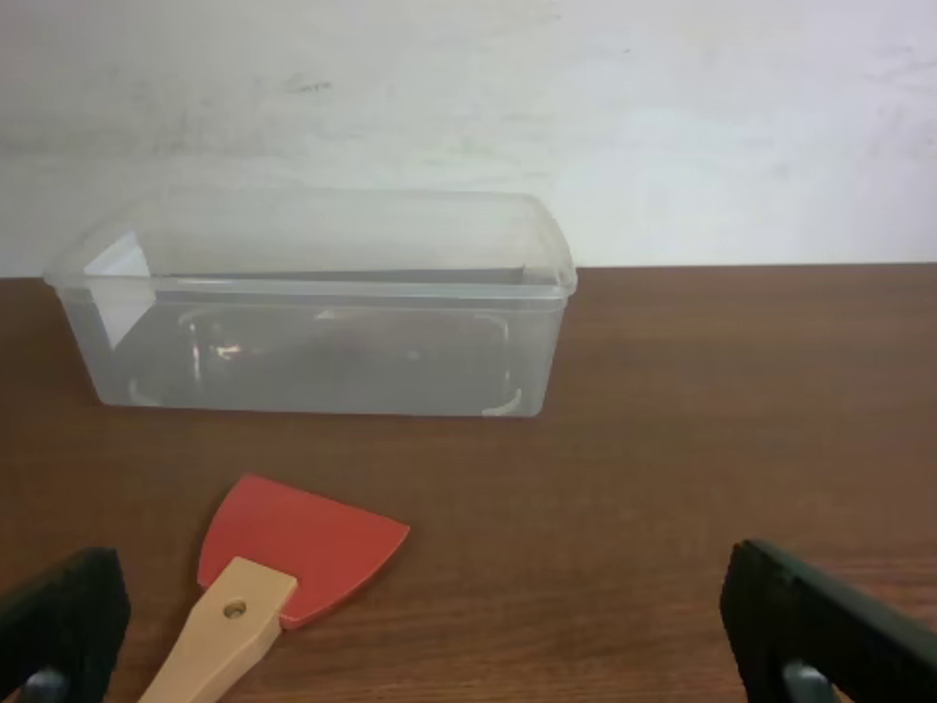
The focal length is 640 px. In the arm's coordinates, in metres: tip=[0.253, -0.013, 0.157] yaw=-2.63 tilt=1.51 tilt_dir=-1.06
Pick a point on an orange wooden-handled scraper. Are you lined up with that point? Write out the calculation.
Orange wooden-handled scraper: at (295, 547)
Where the gripper would land if lowered straight down: below the image
Offset right in the image ~ -0.059 m
Offset up in the image ~ 0.149 m
Image right, in the arm's axes = (cos(yaw), sin(yaw)) = (cos(-2.63), sin(-2.63)) = (-0.872, -0.490)
Image up, in the arm's axes = (-sin(yaw), cos(yaw)) = (0.490, -0.872)
Move = offset right * image right + offset up * image up = -0.059 * (-0.872, -0.490) + 0.149 * (0.490, -0.872) = (0.124, -0.101) m
Goal = tip + move = (0.253, -0.013) + (0.124, -0.101) = (0.377, -0.114) m
Length of the move = sqrt(0.124**2 + (-0.101)**2) = 0.160 m
Lined up (within 0.02 m)? 0.160 >= 0.02, so no
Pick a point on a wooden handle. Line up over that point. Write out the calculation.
Wooden handle: at (229, 633)
Where the gripper would land if lowered straight down: below the image
Offset right in the image ~ -0.078 m
Offset up in the image ~ 0.101 m
Image right, in the arm's axes = (cos(yaw), sin(yaw)) = (cos(-2.63), sin(-2.63)) = (-0.872, -0.490)
Image up, in the arm's axes = (-sin(yaw), cos(yaw)) = (0.490, -0.872)
Move = offset right * image right + offset up * image up = -0.078 * (-0.872, -0.490) + 0.101 * (0.490, -0.872) = (0.118, -0.050) m
Goal = tip + move = (0.253, -0.013) + (0.118, -0.050) = (0.371, -0.063) m
Length of the move = sqrt(0.118**2 + (-0.050)**2) = 0.128 m
Lined up to begin with (within 0.02 m)? 0.128 >= 0.02, so no
